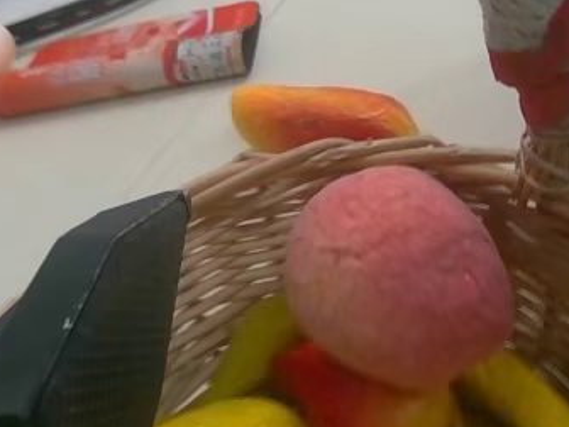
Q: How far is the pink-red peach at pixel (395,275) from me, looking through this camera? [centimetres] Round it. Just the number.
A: 16
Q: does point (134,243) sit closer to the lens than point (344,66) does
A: Yes.
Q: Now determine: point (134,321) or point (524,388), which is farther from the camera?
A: point (524,388)
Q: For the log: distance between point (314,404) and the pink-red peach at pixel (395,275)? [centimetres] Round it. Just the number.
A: 5
